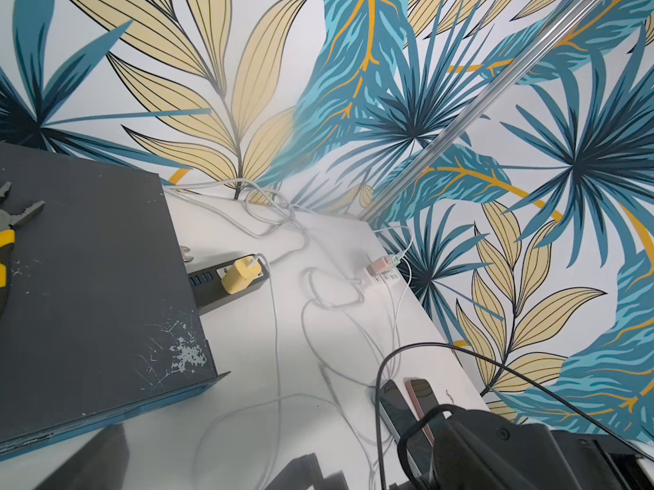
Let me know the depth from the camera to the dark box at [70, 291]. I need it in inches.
Close to 10.8 inches.

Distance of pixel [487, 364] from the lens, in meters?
Roughly 0.913 meters.

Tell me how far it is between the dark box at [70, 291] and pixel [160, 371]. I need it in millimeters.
113 millimeters

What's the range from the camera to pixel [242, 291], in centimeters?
It's about 46.7 centimeters away.

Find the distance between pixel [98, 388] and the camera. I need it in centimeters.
The camera is 25.1 centimeters from pixel [98, 388].

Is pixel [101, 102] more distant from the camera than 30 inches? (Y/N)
N

